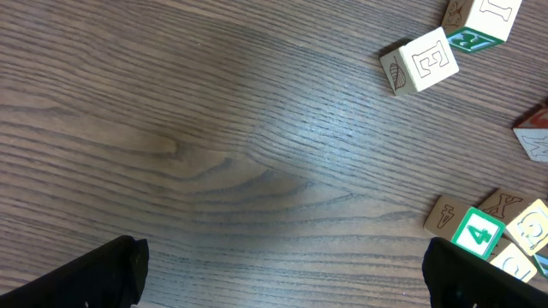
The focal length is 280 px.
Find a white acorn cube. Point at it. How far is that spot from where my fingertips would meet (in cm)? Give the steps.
Where the fingertips would meet: at (272, 253), depth ≈ 9.5 cm
White acorn cube: at (419, 64), depth ≈ 17.2 cm
Forward = object depth − fingertip depth = 17.2 − 9.5 = 7.7 cm
Right of the fingertips ≈ 9.2 cm
Down from the fingertips ≈ -9.0 cm
Distance = √(forward² + right² + down²) = √(7.7² + 9.2² + (-9.0)²) = 15.0 cm
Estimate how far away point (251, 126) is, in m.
0.20
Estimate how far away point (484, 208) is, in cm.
21.0
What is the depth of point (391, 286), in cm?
21.8
